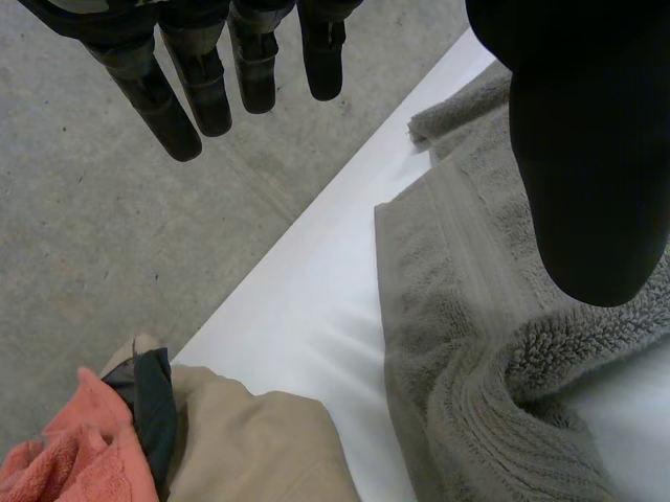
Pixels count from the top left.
Measured from the camera, the beige garment located at 251,439 is 0.260 metres away.
The range from the camera to pixel 465,296 is 0.233 metres.
From where the picture was taken, pixel 371,214 is about 0.454 metres away.
Pixel 365,184 lies at roughly 0.547 metres from the camera.
The scene depth at pixel 405,49 is 0.760 metres.
Measured from the camera, pixel 129,107 sits behind pixel 382,192 by 0.091 metres.
The direct distance between pixel 365,184 and the beige garment located at 251,439 works out to 0.368 metres.
The distance between the lens and pixel 108,483 is 0.263 metres.
